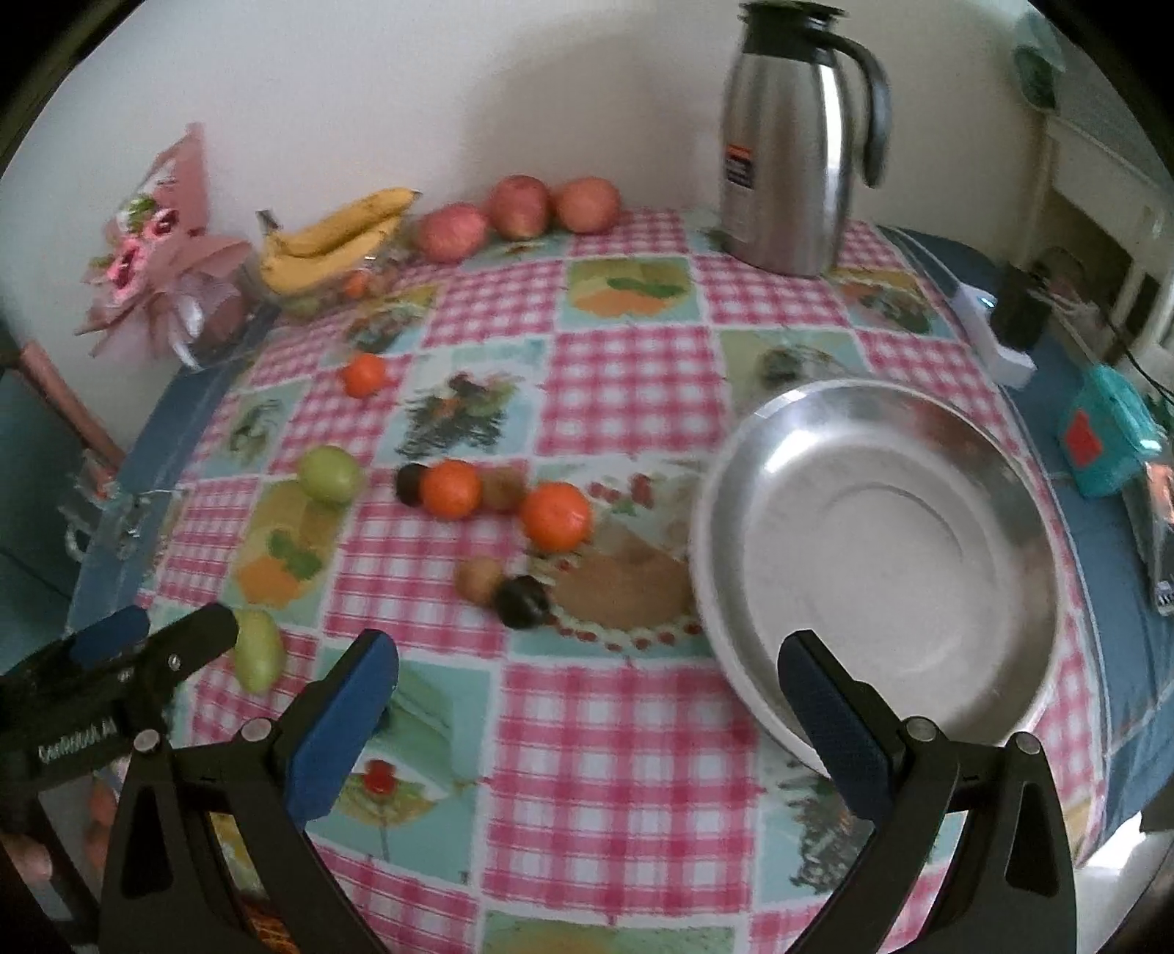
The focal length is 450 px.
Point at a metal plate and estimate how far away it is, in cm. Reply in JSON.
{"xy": [858, 514], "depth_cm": 21.7}
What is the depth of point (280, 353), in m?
0.40
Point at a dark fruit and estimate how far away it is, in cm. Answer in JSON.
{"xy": [519, 601], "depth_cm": 20.2}
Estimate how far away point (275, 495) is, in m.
0.29
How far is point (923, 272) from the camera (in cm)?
32.8
